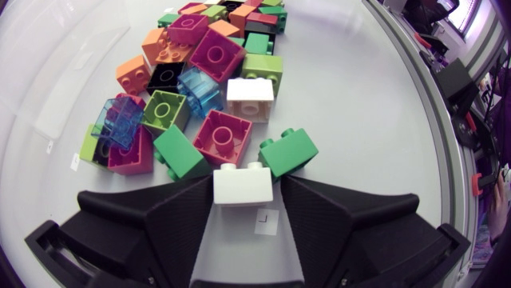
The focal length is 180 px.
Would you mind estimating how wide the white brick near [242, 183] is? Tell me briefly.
Somewhere near 2.0 cm.

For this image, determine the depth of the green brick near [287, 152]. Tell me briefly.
Looks like 10.3 cm.

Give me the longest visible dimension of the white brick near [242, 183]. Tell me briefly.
around 3.2 cm

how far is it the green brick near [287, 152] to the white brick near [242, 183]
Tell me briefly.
It's about 3.2 cm.

